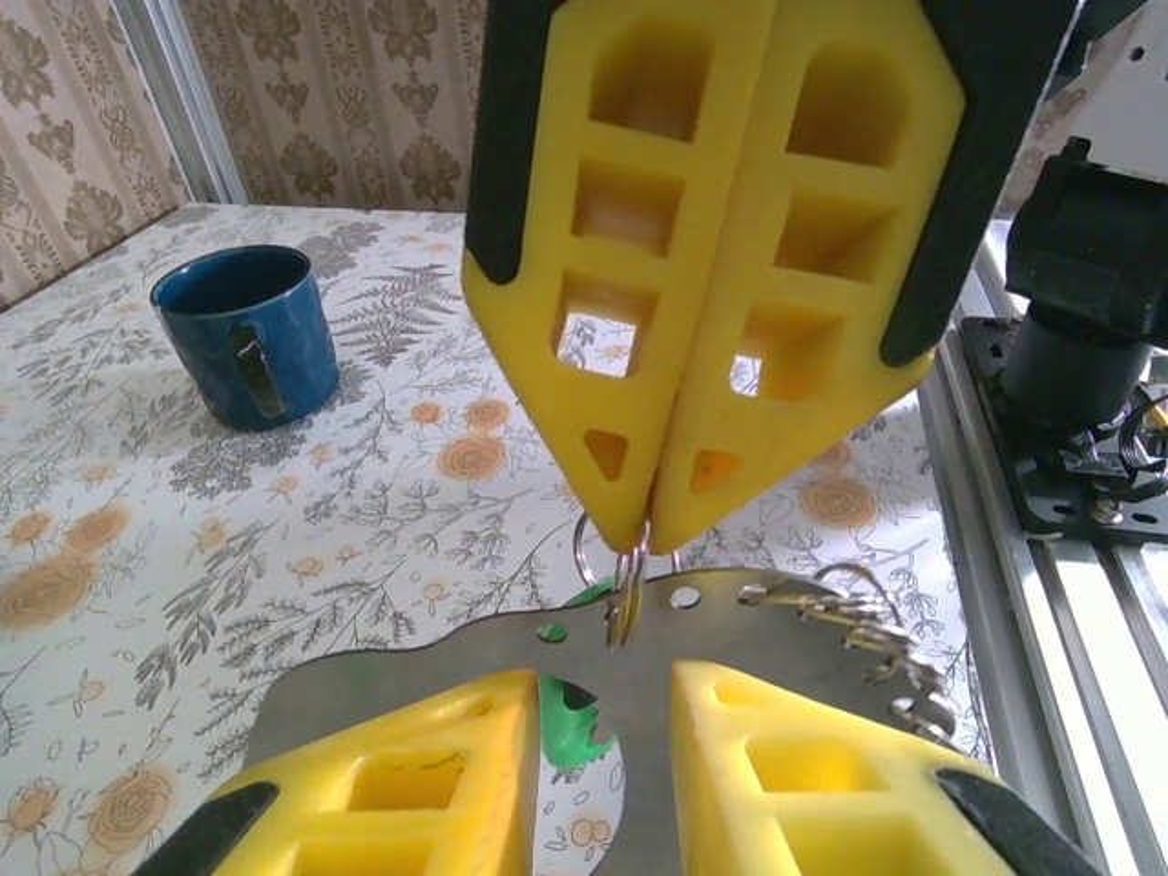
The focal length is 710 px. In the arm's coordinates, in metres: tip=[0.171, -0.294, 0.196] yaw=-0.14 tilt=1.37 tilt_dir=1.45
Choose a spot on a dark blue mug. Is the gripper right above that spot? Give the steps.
Dark blue mug: pixel (221, 292)
Going straight down, the gripper lands at: (605, 717)
Gap right in the image ≈ -0.243 m
Gap up in the image ≈ 0.355 m
Image right, in the arm's axes = (cos(yaw), sin(yaw)) = (cos(-0.14), sin(-0.14)) = (0.990, -0.140)
Image up, in the arm's axes = (-sin(yaw), cos(yaw)) = (0.140, 0.990)
Move = gap right · image right + gap up · image up = -0.243 · (0.990, -0.140) + 0.355 · (0.140, 0.990) = (-0.191, 0.385) m
Target = tip + move = (0.171, -0.294) + (-0.191, 0.385) = (-0.020, 0.091) m
Distance to move = √((-0.191)² + 0.385²) = 0.430 m
Lined up (within 0.02 m)? 0.430 ≥ 0.02, so no
